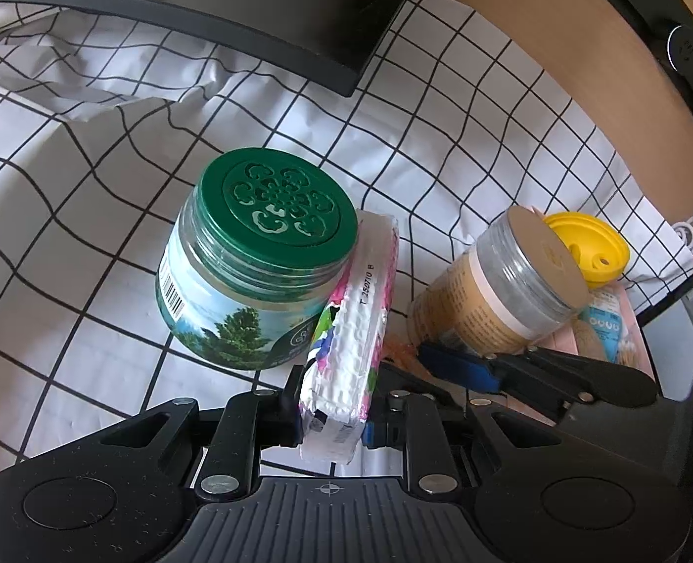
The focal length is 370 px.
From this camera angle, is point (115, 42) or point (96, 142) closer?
point (96, 142)

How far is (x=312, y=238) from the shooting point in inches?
5.12

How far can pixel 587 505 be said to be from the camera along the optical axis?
0.047 metres

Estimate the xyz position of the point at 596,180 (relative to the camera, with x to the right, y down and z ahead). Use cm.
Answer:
(28.9, -11.8, 34.4)

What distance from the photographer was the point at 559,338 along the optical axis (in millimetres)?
213

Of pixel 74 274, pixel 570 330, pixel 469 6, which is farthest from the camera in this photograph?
pixel 469 6

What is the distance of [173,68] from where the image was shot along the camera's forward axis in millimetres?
236

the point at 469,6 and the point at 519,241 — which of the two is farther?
the point at 469,6

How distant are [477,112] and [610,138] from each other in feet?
0.580

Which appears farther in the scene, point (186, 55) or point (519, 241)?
point (186, 55)

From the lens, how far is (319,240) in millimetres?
131

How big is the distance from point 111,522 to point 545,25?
1.420ft

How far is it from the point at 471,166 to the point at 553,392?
0.223 m

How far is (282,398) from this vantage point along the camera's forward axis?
4.12 inches

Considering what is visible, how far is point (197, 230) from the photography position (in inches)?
4.67

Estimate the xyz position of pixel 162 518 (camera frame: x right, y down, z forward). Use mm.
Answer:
(-30, 39, 46)

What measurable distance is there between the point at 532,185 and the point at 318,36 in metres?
0.266

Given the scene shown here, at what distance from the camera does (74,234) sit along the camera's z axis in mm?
157

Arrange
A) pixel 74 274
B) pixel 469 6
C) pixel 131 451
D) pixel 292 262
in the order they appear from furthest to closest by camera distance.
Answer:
pixel 469 6
pixel 74 274
pixel 292 262
pixel 131 451

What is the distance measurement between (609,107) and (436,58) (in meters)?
0.206

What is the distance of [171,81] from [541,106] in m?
0.346

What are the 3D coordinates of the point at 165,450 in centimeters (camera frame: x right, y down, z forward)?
(-3.8, 3.6, 6.5)

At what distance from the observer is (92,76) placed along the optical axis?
216 millimetres
